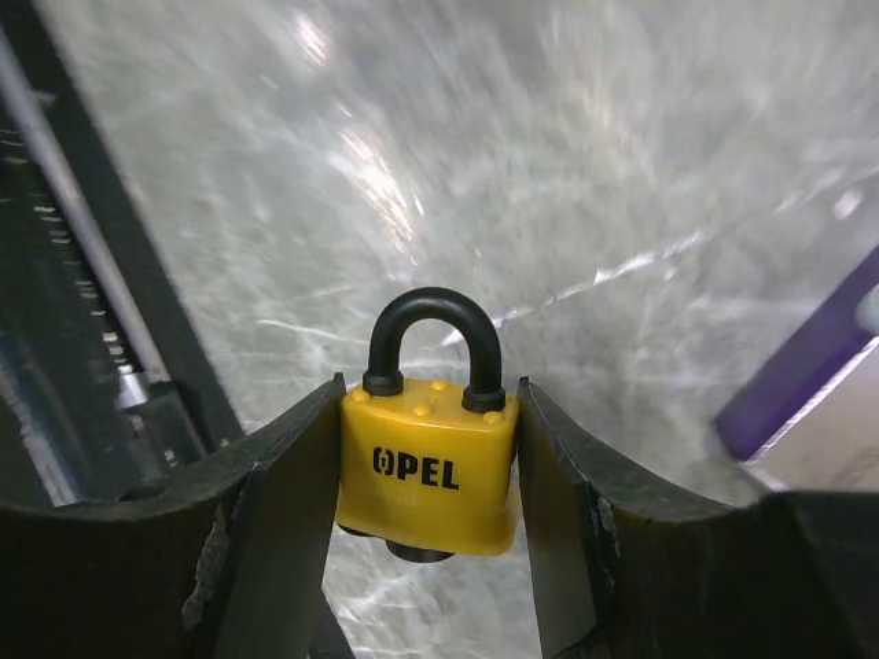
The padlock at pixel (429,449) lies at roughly 5 inches from the camera.
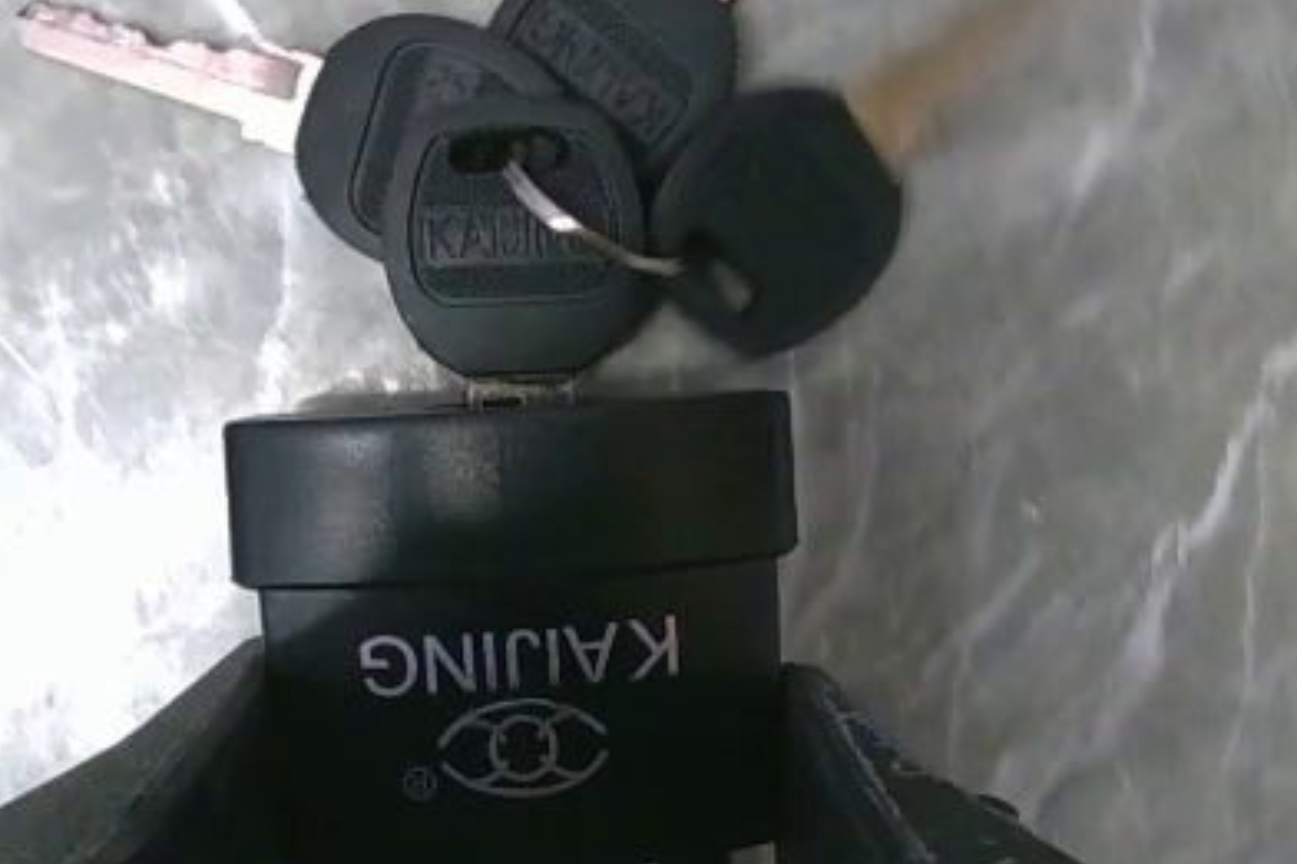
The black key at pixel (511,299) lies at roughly 5 inches from the camera.
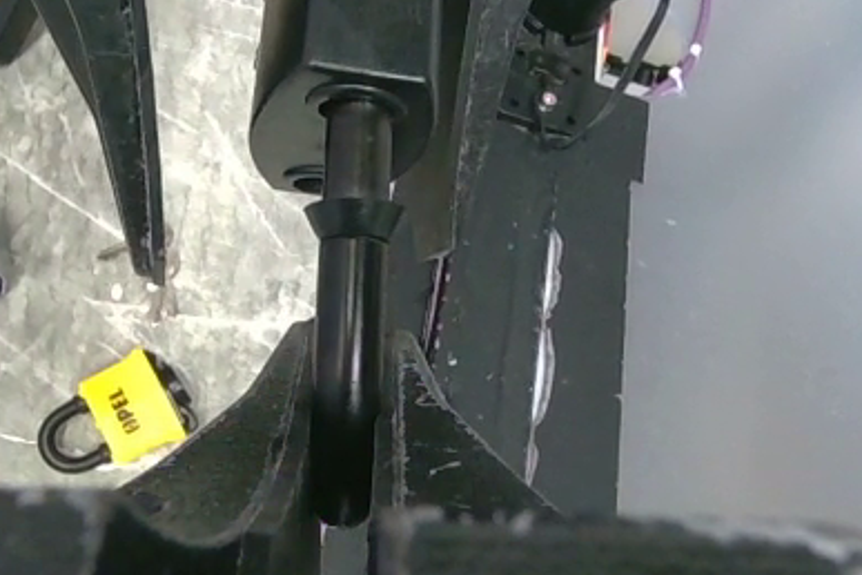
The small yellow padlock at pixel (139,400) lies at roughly 16 inches from the camera.
